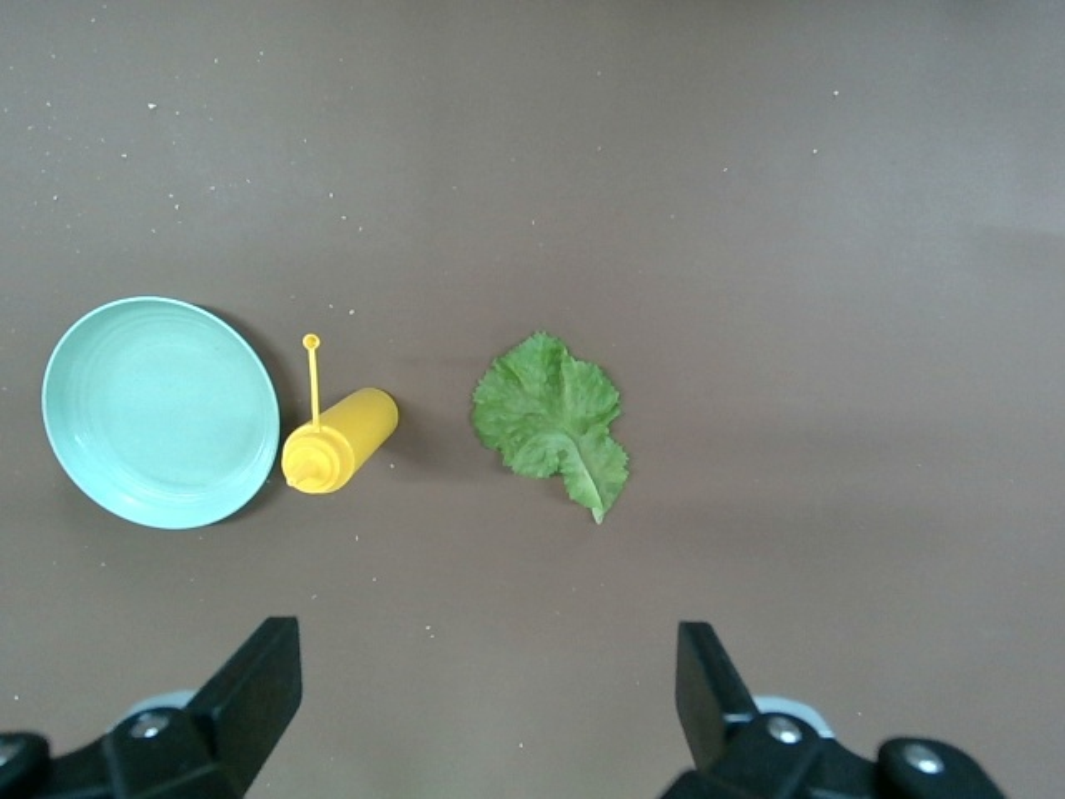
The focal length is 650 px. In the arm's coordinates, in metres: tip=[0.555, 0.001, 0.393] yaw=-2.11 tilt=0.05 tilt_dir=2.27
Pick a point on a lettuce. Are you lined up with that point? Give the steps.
Lettuce: pixel (544, 406)
Where the gripper would land: (526, 398)
Gap right in the image ≈ 0.016 m
Gap up in the image ≈ -0.007 m
Image right, in the arm's axes = (cos(yaw), sin(yaw)) = (cos(-2.11), sin(-2.11)) = (-0.513, -0.858)
Image up, in the arm's axes = (-sin(yaw), cos(yaw)) = (0.858, -0.513)
Move = gap right * image right + gap up * image up = 0.016 * (-0.513, -0.858) + (-0.007) * (0.858, -0.513) = (-0.014, -0.010) m
New position = tip + move = (0.555, 0.001) + (-0.014, -0.010) = (0.541, -0.009) m
Length of the move = sqrt((-0.014)^2 + (-0.010)^2) = 0.017 m
Lined up (within 0.02 m)? 0.017 < 0.02, so yes
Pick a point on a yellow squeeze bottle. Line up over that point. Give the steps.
Yellow squeeze bottle: pixel (326, 450)
Where the gripper would land: (526, 398)
Gap right in the image ≈ -0.125 m
Gap up in the image ≈ -0.009 m
Image right, in the arm's axes = (cos(yaw), sin(yaw)) = (cos(-2.11), sin(-2.11)) = (-0.513, -0.858)
Image up, in the arm's axes = (-sin(yaw), cos(yaw)) = (0.858, -0.513)
Move = gap right * image right + gap up * image up = -0.125 * (-0.513, -0.858) + (-0.009) * (0.858, -0.513) = (0.056, 0.112) m
New position = tip + move = (0.555, 0.001) + (0.056, 0.112) = (0.611, 0.113) m
Length of the move = sqrt(0.056^2 + 0.112^2) = 0.125 m
Lined up before the move (within 0.02 m)? 0.125 >= 0.02, so no
